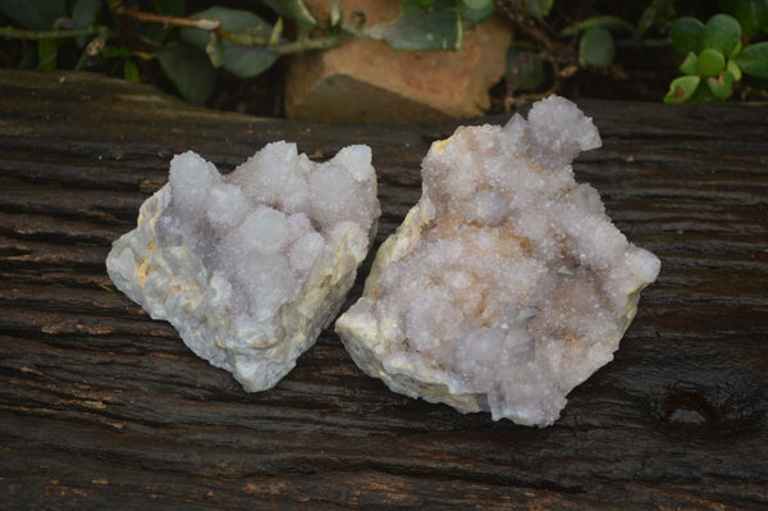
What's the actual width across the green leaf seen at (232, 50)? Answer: 0.028 m
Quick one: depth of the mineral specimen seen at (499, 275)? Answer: 0.483 m
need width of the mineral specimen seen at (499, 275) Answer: 0.121 m
